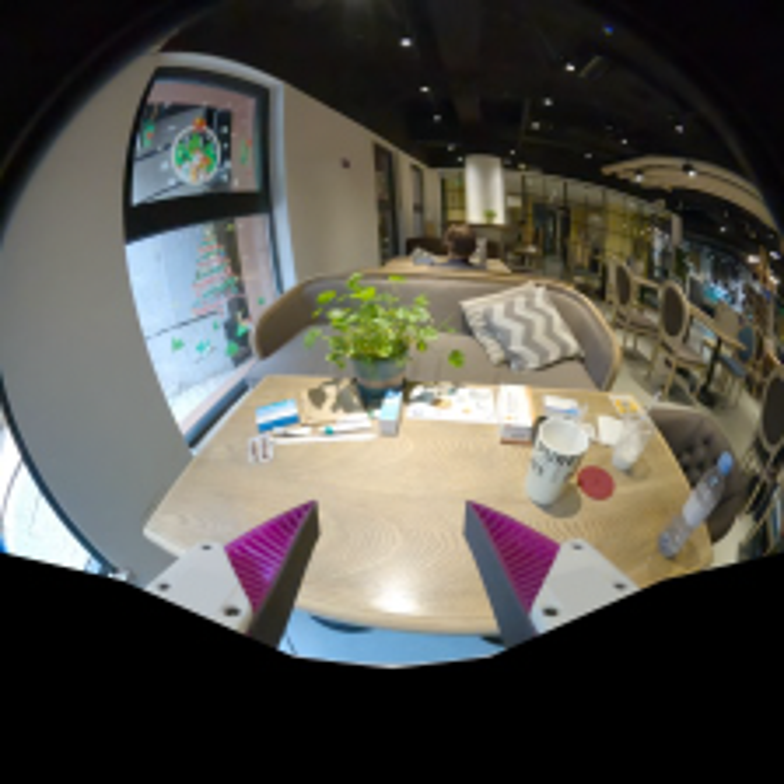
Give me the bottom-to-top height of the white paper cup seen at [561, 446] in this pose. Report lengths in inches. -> 5.0 inches
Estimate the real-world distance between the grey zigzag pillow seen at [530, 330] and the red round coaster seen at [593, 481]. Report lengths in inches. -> 38.3 inches
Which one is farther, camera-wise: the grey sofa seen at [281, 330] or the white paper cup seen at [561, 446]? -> the grey sofa
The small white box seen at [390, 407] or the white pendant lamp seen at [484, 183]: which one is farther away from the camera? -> the white pendant lamp
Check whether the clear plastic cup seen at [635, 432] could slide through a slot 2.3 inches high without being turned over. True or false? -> false
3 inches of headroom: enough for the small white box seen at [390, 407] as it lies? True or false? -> true
